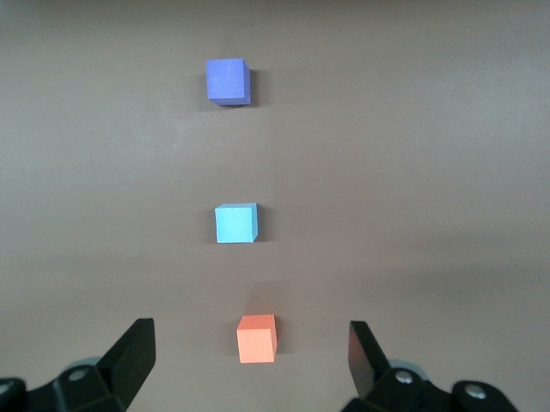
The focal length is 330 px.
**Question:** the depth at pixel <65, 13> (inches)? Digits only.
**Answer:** 23.0

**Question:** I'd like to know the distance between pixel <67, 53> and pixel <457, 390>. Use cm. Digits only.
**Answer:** 73.9

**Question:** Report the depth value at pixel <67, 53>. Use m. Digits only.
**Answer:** 0.595

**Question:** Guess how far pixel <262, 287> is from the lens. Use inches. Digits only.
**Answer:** 24.6

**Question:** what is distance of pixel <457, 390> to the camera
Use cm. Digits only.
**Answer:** 9.7

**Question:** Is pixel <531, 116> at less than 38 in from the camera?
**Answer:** yep

